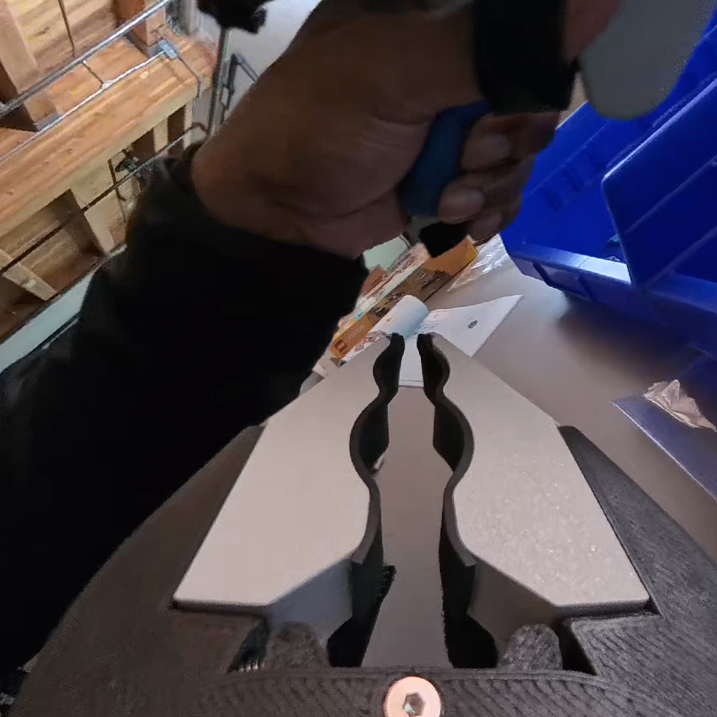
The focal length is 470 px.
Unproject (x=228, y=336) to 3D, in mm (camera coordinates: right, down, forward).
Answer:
(-52, -8, 202)

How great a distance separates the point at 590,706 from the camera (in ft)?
0.15

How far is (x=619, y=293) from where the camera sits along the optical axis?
0.792ft

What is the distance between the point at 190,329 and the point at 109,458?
0.261ft

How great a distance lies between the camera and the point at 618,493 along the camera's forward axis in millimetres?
76

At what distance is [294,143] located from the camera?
0.15m

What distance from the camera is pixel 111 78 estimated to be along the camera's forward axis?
15.763ft

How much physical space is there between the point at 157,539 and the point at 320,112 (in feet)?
0.42

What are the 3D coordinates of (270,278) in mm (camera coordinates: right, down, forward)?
(-32, -30, 188)

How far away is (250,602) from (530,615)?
0.04 m

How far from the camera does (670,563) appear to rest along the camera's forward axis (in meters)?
0.06

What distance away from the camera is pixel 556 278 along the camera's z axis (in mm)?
329

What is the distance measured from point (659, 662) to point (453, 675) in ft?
0.09

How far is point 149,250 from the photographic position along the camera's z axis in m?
0.19

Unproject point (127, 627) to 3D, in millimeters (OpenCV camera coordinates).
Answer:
(-29, 35, 63)

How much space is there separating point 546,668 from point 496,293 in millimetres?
491

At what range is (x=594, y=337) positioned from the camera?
306mm
